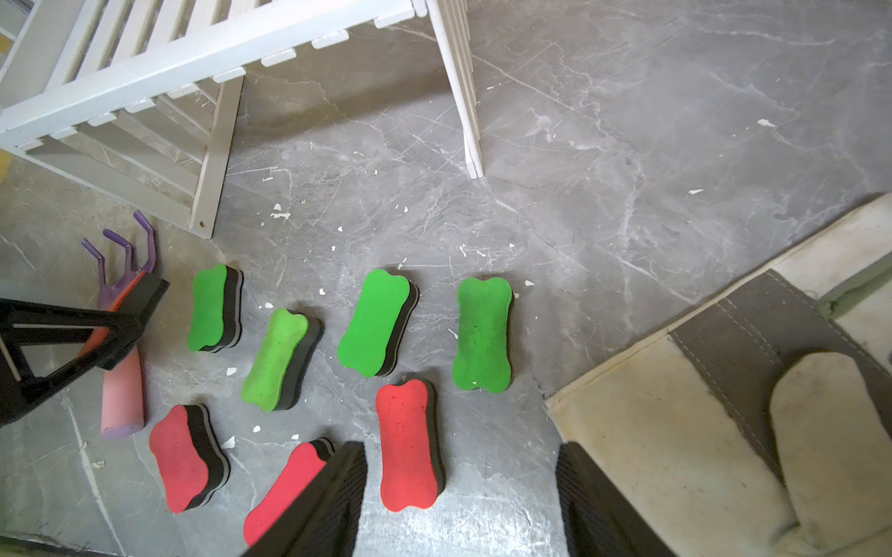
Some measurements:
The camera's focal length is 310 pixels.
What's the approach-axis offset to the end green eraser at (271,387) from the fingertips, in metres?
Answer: About 0.114 metres along the axis.
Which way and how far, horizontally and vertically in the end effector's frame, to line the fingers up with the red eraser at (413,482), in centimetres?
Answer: Aligning the claw with the red eraser at (413,482) in the gripper's frame takes 2.7 centimetres left and 10.3 centimetres down.
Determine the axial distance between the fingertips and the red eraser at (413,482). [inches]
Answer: I'd say 2.3 inches.
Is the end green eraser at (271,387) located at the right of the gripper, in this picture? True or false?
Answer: false
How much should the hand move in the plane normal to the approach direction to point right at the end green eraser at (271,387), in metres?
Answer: The gripper should go 0.140 metres left and 0.085 metres down.
